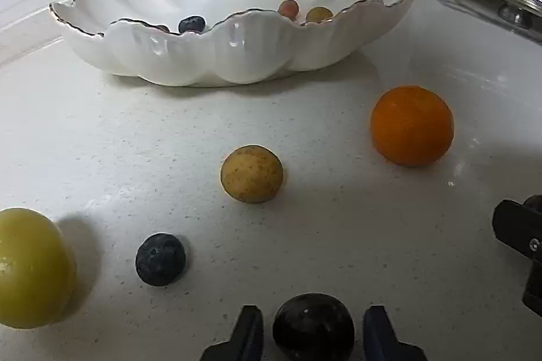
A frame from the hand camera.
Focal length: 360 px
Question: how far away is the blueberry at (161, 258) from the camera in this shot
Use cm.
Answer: 12.9 centimetres from the camera.

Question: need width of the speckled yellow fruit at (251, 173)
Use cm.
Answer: About 2.8 centimetres across.

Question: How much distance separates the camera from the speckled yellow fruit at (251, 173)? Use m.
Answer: The camera is 0.149 metres from the speckled yellow fruit at (251, 173).

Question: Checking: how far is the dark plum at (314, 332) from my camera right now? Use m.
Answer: That's 0.105 metres.

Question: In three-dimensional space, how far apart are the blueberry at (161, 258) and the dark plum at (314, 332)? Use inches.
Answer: 2.7 inches or so.

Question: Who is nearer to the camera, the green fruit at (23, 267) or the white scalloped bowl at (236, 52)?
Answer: That's the green fruit.

